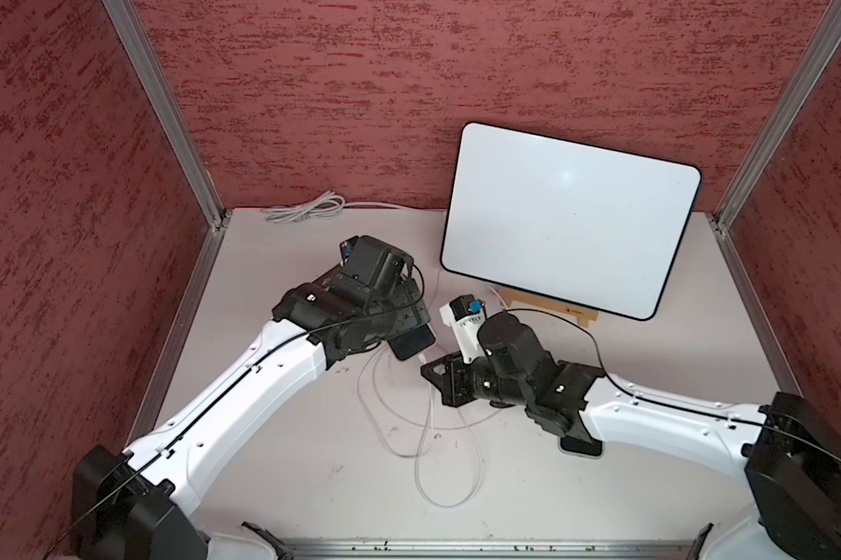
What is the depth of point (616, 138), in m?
1.114
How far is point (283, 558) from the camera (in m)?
0.662
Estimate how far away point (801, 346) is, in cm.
101.2
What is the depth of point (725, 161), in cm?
116.0
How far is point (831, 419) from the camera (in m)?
0.927
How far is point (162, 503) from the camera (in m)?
0.397
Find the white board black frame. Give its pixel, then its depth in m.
(580, 224), 0.918 m
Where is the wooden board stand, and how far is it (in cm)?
(583, 317), 102.2 cm
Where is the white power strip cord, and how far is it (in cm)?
(328, 201), 121.2 cm
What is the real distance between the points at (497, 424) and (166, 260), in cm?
72.4
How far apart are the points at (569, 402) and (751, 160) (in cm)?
81.7
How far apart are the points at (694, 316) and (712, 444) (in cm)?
65.5
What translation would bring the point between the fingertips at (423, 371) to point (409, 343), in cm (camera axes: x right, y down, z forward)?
-2.2, -4.5, -0.5
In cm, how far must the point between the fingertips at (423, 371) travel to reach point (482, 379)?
13.5
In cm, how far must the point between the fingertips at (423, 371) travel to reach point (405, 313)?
14.3
